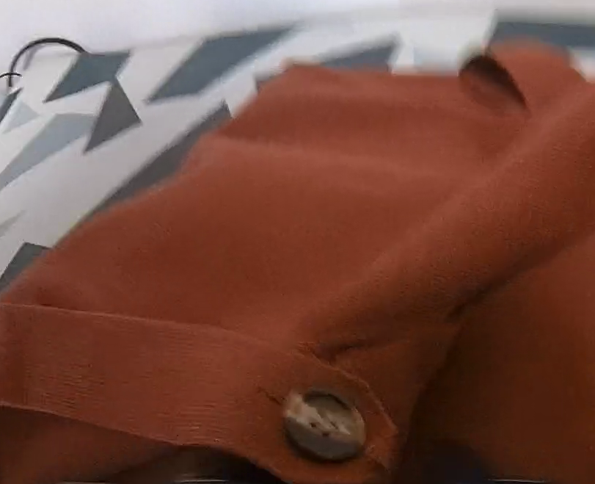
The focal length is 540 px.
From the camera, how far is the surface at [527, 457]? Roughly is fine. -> 139 millimetres
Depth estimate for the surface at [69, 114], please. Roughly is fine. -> 496 millimetres
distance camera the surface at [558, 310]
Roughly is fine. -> 180 millimetres
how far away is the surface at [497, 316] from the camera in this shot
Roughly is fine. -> 177 millimetres
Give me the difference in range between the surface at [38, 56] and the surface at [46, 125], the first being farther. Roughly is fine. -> 117 millimetres
